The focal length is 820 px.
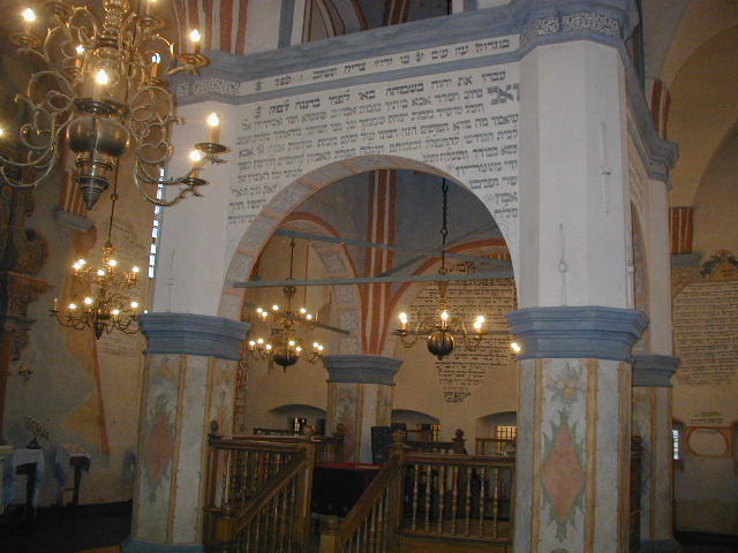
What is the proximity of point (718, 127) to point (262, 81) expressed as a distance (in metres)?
7.75

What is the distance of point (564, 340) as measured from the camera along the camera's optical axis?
648cm

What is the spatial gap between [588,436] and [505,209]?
209 centimetres

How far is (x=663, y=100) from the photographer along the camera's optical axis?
33.6 feet

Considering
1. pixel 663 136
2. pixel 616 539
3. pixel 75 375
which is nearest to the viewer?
pixel 616 539

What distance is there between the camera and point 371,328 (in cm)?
1210

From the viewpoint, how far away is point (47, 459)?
11.6 metres

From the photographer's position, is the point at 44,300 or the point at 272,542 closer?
the point at 272,542

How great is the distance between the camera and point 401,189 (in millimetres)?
12719

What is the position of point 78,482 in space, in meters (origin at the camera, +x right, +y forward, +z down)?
(-4.22, 11.88, 2.99)

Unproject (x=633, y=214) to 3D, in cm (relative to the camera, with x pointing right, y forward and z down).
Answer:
(277, 855, -65)

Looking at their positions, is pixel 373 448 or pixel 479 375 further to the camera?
pixel 479 375

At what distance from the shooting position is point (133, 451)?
13.4 m

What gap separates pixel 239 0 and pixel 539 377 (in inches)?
208

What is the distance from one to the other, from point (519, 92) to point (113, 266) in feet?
18.8

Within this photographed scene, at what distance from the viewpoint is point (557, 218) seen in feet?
22.1

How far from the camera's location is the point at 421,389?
52.0 ft

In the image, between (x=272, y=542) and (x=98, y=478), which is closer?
(x=272, y=542)

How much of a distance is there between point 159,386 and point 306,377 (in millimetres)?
8957

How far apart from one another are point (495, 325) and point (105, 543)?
28.1ft

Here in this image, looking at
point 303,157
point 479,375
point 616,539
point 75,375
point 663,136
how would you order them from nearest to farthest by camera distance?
point 616,539
point 303,157
point 663,136
point 75,375
point 479,375

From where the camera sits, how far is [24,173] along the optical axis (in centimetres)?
1120

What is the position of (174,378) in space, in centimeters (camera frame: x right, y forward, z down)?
(-191, 805, 100)
